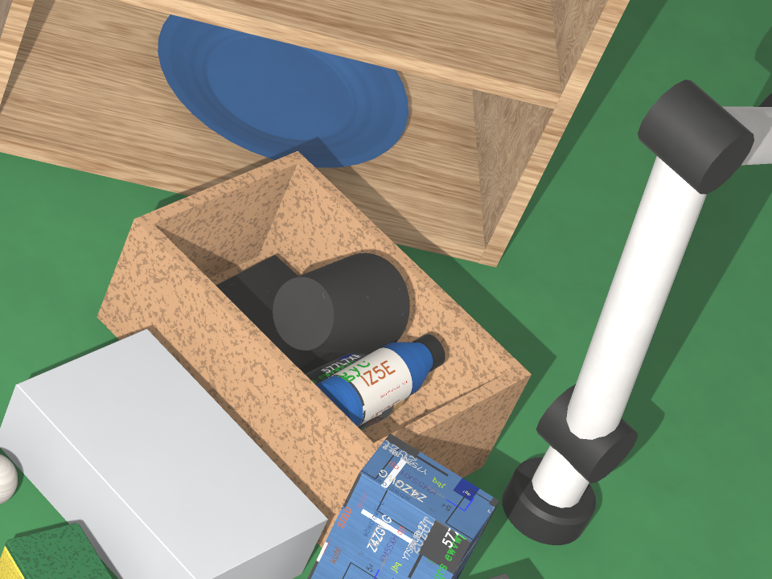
<question>What's the camera's distance to the cup at x=343, y=306 (metres)? No need to be exact.</question>
<answer>The camera depth at the cup at x=343, y=306 is 2.4 m.</answer>
<question>Distance from the cup at x=343, y=306 to the plate at x=282, y=94 (metres)? No need to be exact.</question>
<answer>The distance from the plate at x=282, y=94 to the cup at x=343, y=306 is 0.4 m.</answer>
<question>What distance separates the bottle at x=383, y=378 from the camera (metres)? No need to be exact.</question>
<answer>Looking through the camera, the bottle at x=383, y=378 is about 2.4 m away.</answer>
<question>Quick one: depth of point x=440, y=338 (metres)? No need to be exact.</question>
<answer>In camera coordinates, point x=440, y=338 has a depth of 2.5 m.</answer>
<question>In this picture, how far from the camera is the plate at x=282, y=94 (metres)? No need to be exact.</question>
<answer>The camera depth at the plate at x=282, y=94 is 2.8 m.</answer>
